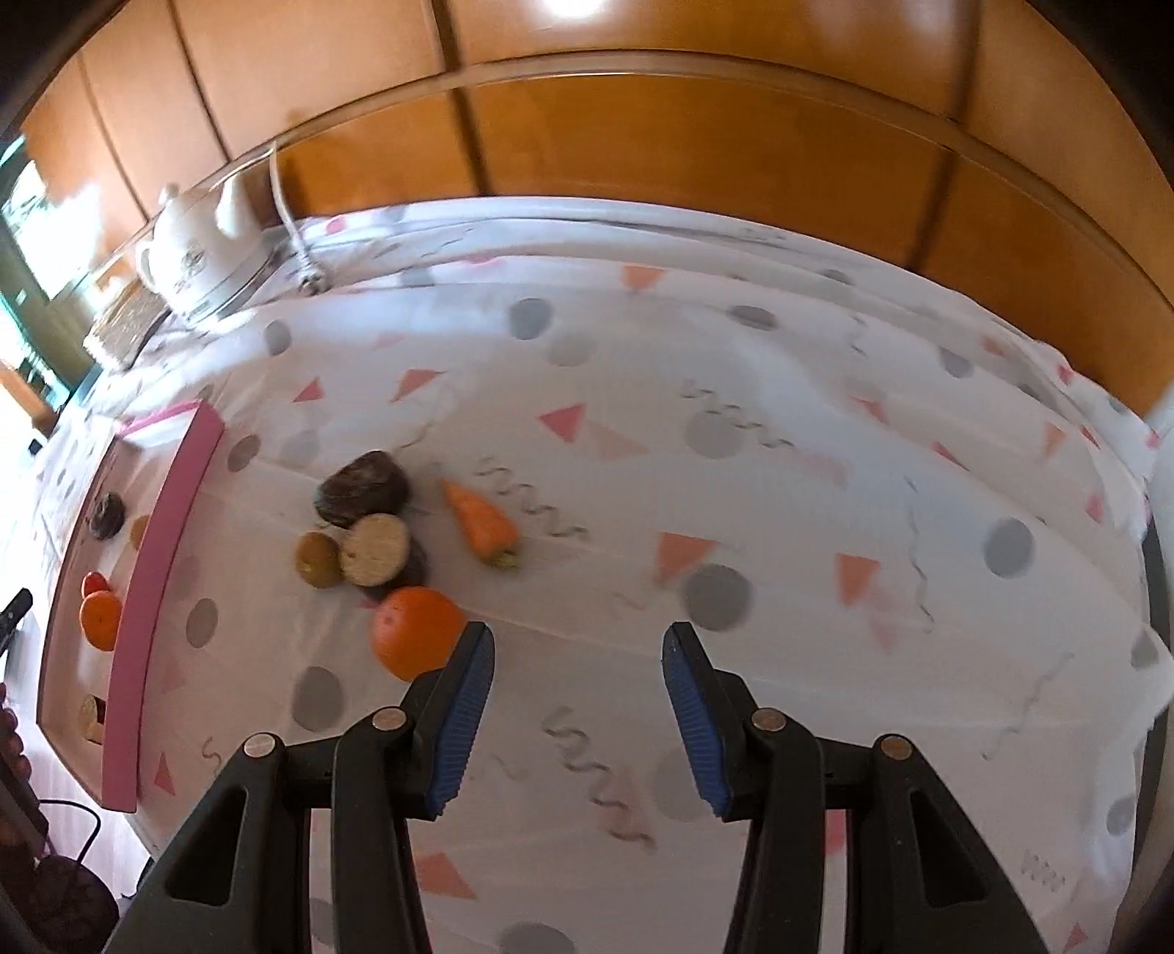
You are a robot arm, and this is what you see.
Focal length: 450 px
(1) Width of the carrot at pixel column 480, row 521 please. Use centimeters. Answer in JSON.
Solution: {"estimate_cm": 2.0}
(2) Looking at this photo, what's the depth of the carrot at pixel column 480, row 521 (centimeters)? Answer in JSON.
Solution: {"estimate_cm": 19.0}
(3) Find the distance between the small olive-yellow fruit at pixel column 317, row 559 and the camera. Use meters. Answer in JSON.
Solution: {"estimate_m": 0.182}
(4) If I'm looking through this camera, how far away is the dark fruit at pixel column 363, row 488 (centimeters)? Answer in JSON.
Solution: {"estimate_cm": 18.9}
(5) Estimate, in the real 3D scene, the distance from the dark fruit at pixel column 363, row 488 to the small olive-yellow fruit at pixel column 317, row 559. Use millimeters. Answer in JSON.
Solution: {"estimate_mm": 40}
